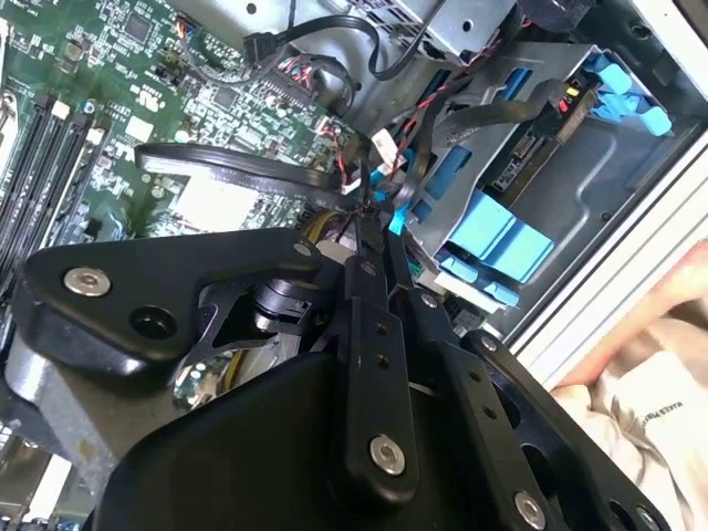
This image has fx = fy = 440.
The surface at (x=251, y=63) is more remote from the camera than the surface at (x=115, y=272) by 19.5 cm.
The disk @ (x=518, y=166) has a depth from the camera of 19.9 cm.
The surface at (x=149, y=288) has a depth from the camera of 7.6 cm.
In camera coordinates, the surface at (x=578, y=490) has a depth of 7.9 cm.
